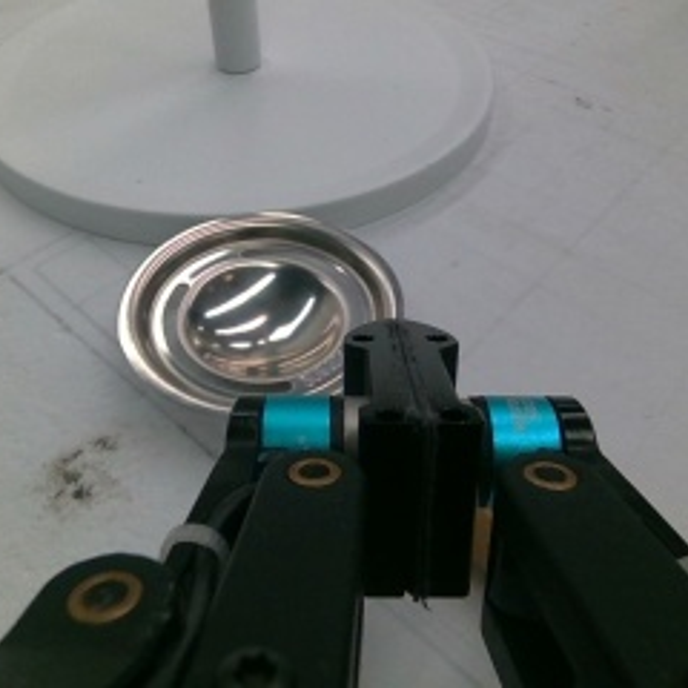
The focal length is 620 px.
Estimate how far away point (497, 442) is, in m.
0.071
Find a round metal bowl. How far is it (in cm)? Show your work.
Position in the image: (247, 293)
Edges: (118, 331), (396, 287)
Size in the image = sqrt((396 - 118)**2 + (331 - 287)**2) = 281 px
Actual size ~ 7.3 cm
Distance = focal length * actual size / size in the image = 620 * 7.3 / 281 = 16.1 cm
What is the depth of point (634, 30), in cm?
31.1
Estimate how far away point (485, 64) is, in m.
0.259
